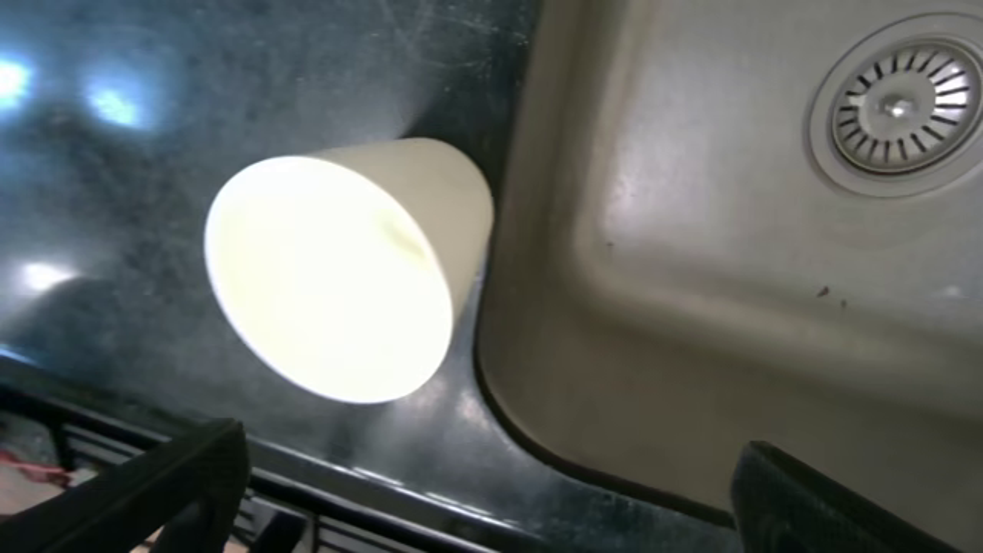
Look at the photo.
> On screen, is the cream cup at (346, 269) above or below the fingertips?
above
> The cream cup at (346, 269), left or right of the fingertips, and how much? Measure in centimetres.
4.0cm left
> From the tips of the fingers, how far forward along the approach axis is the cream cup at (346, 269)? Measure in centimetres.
5.2cm
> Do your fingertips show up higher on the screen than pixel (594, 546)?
yes
